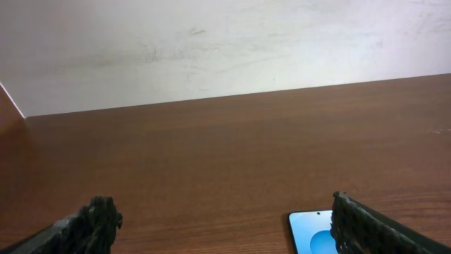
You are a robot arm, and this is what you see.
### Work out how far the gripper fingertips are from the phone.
21.1 cm.

